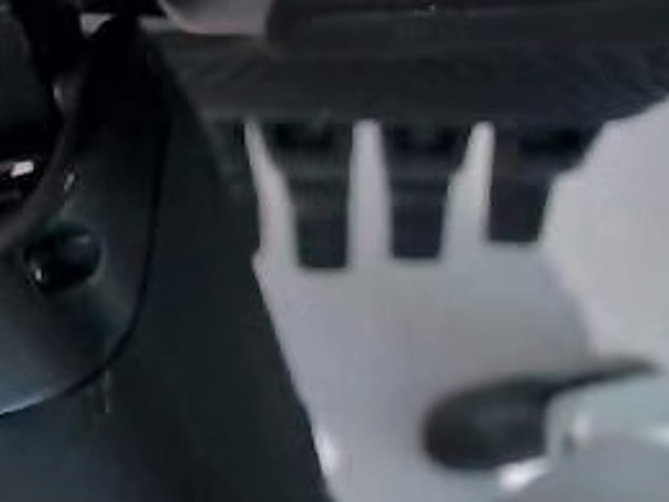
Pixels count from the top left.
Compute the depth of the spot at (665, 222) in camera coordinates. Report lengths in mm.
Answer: Looks like 579 mm.
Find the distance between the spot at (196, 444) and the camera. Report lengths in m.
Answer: The depth is 0.064 m.
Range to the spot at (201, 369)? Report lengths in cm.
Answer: 6.4 cm from the camera.
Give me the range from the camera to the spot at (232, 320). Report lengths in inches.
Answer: Around 2.7 in.
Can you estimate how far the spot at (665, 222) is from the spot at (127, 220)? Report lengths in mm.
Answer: Roughly 582 mm in a straight line.
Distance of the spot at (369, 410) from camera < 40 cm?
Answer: No
